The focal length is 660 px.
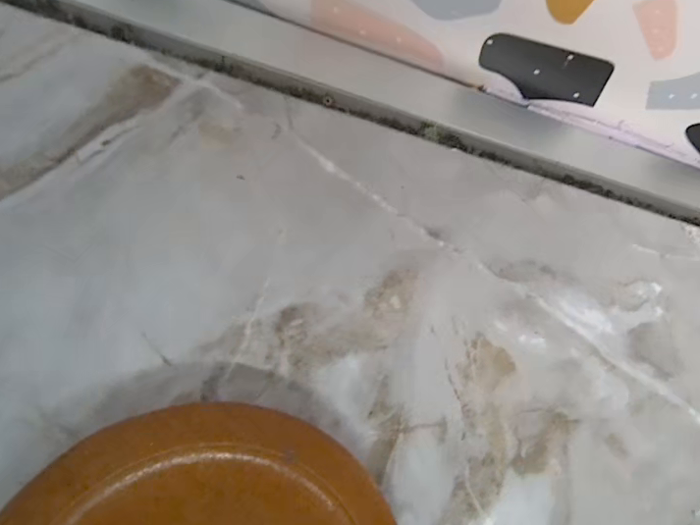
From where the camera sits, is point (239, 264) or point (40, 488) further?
point (239, 264)

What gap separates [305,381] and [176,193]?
67 millimetres

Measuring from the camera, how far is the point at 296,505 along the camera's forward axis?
19.2 cm

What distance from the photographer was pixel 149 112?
226 millimetres

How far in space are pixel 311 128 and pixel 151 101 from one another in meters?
0.049

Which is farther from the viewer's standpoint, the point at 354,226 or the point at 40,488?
the point at 354,226

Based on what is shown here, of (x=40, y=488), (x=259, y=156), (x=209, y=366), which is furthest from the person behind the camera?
(x=259, y=156)

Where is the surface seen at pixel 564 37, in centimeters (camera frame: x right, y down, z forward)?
(8.4, -8.2, 24.5)

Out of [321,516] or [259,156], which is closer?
[321,516]

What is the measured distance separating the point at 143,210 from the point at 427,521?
0.123 m

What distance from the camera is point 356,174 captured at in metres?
0.235

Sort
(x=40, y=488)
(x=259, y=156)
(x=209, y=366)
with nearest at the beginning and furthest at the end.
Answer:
1. (x=40, y=488)
2. (x=209, y=366)
3. (x=259, y=156)

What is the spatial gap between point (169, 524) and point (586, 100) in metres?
0.216

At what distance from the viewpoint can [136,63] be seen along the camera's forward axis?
0.752ft

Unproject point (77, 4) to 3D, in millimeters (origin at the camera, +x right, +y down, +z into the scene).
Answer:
(-87, -81, 246)

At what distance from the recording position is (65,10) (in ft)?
0.807

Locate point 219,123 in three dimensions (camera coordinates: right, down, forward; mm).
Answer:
(-40, -43, 230)

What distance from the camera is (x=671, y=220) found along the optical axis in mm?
260

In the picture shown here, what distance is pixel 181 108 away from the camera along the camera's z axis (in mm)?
228

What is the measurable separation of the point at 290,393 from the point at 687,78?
194mm

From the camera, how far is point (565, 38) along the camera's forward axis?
24.7 centimetres

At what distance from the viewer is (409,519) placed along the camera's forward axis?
20.6 centimetres

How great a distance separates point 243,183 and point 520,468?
0.414 feet
